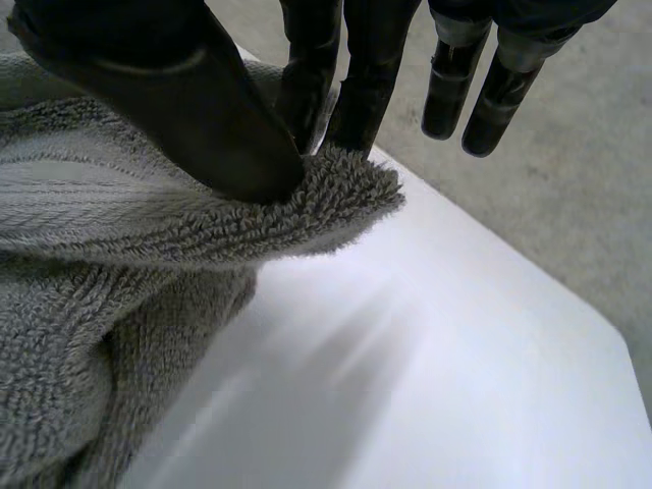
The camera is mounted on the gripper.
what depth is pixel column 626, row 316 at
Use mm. 572 millimetres
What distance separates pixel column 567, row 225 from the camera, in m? 0.578 metres
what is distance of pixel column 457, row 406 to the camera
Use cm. 30.6 centimetres
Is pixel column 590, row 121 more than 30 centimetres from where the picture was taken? yep
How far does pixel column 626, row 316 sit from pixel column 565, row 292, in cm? 8.7 centimetres
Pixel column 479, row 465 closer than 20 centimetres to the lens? nope
